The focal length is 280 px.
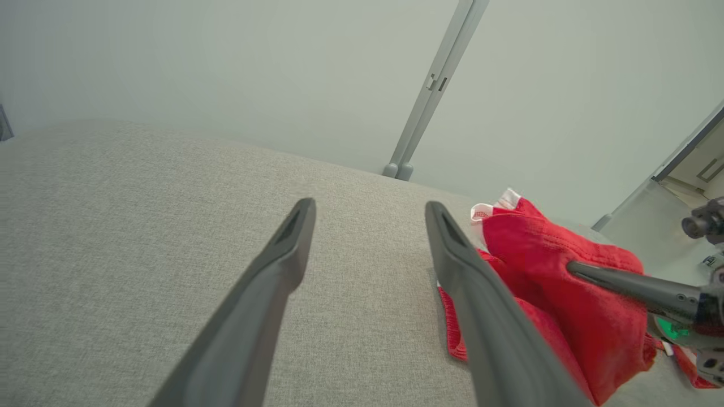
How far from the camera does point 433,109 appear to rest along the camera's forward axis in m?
0.693

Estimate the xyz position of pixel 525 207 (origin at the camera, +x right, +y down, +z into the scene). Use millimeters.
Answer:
(156, 12, 259)

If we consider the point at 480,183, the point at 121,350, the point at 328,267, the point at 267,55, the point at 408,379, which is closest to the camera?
the point at 121,350

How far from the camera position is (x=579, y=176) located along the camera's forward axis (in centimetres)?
88.5

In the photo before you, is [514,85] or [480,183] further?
[480,183]

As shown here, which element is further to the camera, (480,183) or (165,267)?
(480,183)

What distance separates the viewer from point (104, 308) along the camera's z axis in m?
0.181

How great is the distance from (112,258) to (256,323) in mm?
228

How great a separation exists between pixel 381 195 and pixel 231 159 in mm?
208

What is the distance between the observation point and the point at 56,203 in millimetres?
230

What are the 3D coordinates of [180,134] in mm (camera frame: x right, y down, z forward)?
(-248, -82, 374)

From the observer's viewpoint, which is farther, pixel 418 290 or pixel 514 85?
pixel 514 85

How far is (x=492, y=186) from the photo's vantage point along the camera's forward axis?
0.870m

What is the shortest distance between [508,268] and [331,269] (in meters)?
0.166

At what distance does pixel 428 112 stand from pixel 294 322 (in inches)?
24.14

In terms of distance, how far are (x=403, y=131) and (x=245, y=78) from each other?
390mm

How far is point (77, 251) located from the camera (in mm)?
204

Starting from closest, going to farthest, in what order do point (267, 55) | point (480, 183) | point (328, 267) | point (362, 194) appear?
1. point (328, 267)
2. point (362, 194)
3. point (267, 55)
4. point (480, 183)

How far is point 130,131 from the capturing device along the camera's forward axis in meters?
0.346

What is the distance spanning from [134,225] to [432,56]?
62.1 cm

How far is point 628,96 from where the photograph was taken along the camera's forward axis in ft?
2.390

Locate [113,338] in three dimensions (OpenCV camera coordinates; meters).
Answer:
(-0.161, 0.094, 0.171)

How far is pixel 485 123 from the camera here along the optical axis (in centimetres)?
73.8
